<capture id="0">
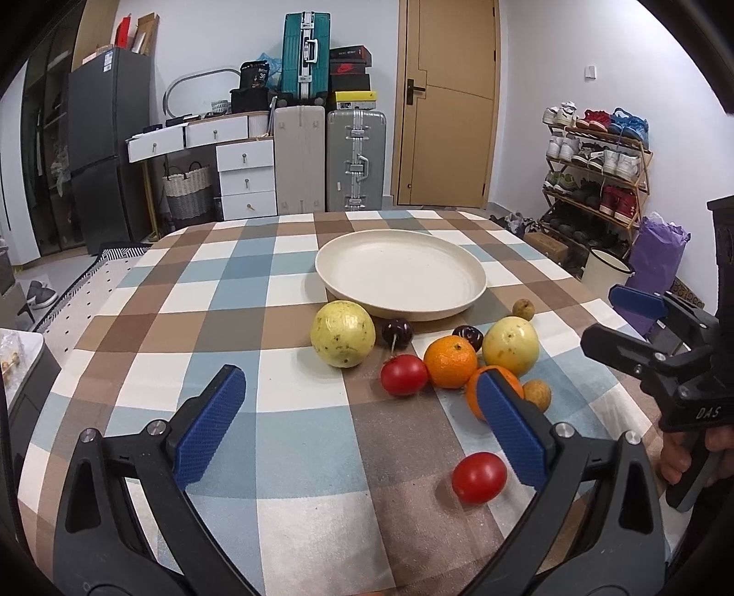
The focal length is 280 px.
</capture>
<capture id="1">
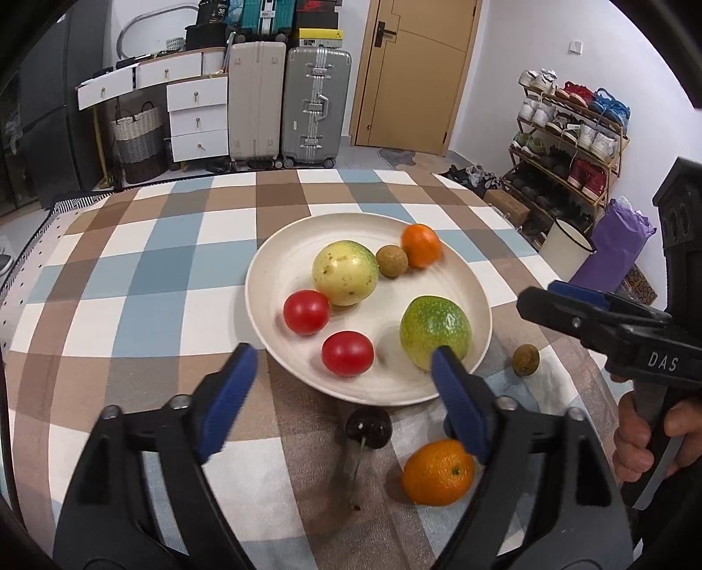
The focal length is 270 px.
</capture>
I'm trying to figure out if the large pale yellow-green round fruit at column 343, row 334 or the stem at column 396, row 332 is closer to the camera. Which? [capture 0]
the large pale yellow-green round fruit
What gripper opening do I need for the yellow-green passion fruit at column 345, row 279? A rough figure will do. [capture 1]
approx. 5cm
